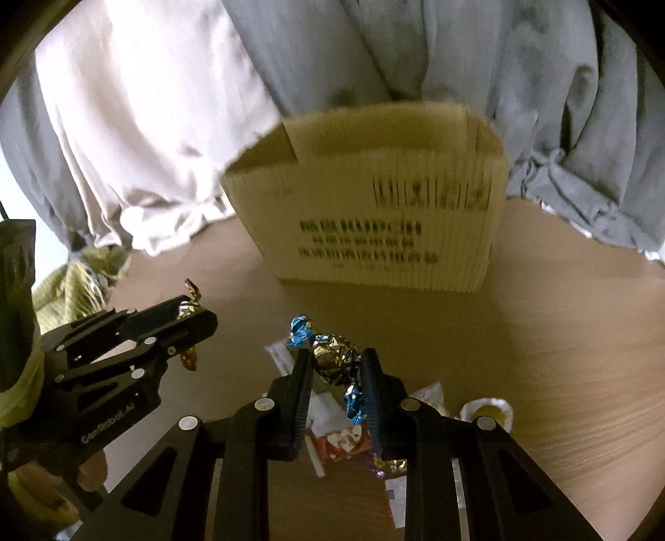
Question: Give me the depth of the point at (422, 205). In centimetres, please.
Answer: The point at (422, 205) is at a depth of 16.6 centimetres.

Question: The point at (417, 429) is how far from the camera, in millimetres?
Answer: The camera sees the point at (417, 429) at a depth of 64 millimetres.

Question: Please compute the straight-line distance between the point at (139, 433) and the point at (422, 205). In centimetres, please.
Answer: distance from the point at (139, 433) to the point at (422, 205) is roughly 38.2 centimetres

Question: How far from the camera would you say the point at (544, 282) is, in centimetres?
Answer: The distance between the lens and the point at (544, 282) is 21.6 centimetres.

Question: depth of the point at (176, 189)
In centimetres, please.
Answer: Measured from the camera, the point at (176, 189) is 41.8 centimetres away.

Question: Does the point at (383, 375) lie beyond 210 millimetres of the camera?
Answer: no

